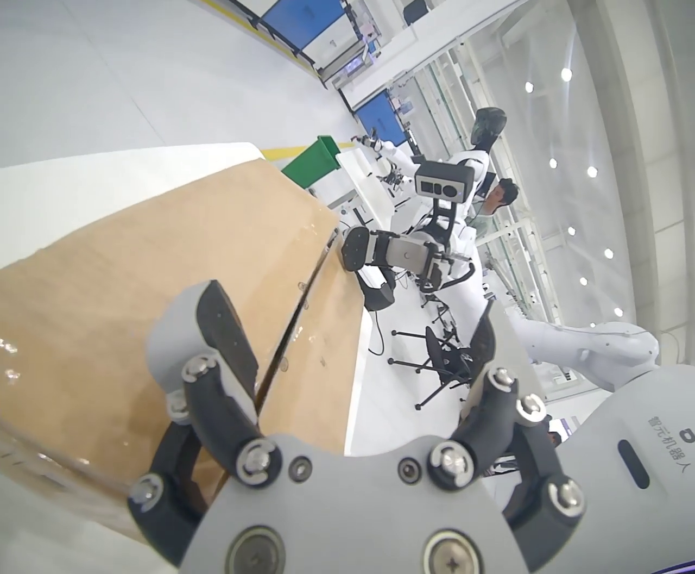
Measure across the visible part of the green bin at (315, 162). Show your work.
Real size ~ 22.7 cm
Edge pixels: (303, 151), (325, 175)
Size in the image = sqrt((325 - 303)**2 + (175 - 151)**2) = 33 px
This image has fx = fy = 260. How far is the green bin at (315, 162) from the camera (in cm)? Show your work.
Depth = focal length * real size / size in the image = 260 * 22.7 / 33 = 178.8 cm
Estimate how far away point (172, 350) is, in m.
0.079
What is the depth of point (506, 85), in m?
4.835
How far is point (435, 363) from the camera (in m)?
2.467
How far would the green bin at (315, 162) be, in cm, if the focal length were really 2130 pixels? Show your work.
Depth = focal length * real size / size in the image = 2130 * 22.7 / 33 = 1465.2 cm
